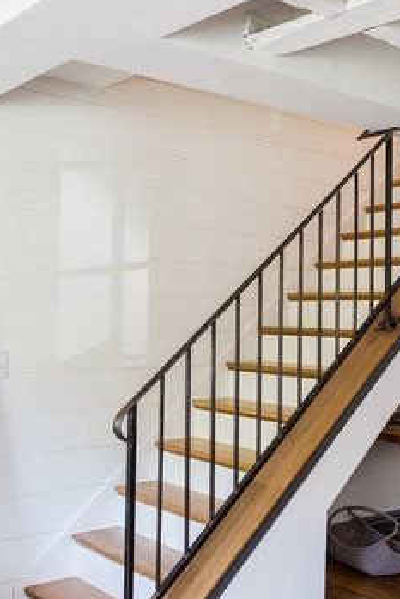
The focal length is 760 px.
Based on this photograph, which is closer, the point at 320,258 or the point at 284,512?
the point at 284,512

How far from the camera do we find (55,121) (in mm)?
3439

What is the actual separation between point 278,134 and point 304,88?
5.14 feet

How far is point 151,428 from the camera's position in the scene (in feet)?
12.4

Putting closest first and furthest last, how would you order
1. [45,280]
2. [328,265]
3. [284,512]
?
[284,512] < [45,280] < [328,265]

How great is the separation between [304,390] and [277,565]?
0.94m

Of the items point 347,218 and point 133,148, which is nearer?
point 133,148

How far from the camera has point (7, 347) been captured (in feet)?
10.8

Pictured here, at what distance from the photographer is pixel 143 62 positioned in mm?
2486

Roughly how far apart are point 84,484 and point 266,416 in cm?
91

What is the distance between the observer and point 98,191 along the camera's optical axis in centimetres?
357

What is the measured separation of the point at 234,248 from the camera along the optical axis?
13.3ft

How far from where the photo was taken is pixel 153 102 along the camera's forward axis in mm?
3746

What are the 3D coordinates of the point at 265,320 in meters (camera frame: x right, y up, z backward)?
(0.37, -0.12, -4.33)

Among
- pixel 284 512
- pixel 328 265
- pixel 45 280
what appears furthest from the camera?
pixel 328 265

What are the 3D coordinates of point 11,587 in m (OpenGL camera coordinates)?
(-0.82, -1.25, -3.31)

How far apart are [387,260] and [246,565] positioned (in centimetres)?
144

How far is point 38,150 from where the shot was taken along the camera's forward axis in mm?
3396

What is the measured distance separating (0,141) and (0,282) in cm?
60

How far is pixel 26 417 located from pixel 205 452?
80 cm

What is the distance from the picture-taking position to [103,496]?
3590 mm

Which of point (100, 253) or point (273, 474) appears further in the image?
point (100, 253)

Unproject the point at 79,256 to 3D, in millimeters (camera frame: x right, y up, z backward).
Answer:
(-549, 196, -3505)
